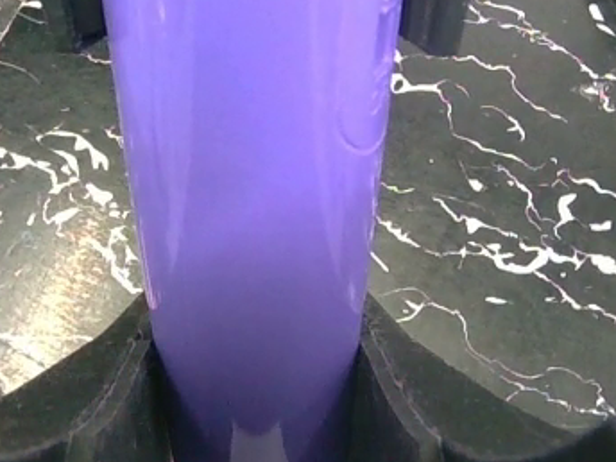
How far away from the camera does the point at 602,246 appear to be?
369 millimetres

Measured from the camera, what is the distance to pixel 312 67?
2.94 inches

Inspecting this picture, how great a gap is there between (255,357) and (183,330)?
1.1 centimetres

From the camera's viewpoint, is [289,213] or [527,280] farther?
[527,280]

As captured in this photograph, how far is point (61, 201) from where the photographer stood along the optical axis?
34.8 centimetres

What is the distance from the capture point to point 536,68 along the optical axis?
0.38 m

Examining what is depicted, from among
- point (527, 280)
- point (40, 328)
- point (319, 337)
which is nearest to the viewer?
point (319, 337)

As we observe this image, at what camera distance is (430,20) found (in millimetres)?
80

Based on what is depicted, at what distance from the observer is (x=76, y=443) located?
0.220 feet

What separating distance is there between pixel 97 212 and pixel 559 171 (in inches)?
9.42

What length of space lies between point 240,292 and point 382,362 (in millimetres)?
23

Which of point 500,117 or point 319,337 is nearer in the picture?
point 319,337

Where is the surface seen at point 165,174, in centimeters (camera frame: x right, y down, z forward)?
(-1.7, -0.7, 8.4)

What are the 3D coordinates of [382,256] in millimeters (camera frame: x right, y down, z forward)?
(37, 13, 358)

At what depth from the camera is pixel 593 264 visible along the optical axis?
1.204 ft

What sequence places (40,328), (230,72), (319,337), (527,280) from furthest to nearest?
(527,280) > (40,328) > (319,337) > (230,72)

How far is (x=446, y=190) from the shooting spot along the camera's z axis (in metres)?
0.37

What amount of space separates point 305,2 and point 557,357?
325 millimetres

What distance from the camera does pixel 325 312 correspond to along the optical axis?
99mm

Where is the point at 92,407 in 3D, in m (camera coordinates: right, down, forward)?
(-0.025, 0.021, 0.081)

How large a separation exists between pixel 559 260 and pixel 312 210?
30.7 centimetres

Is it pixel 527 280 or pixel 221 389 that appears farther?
pixel 527 280

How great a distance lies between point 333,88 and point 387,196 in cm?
28.8
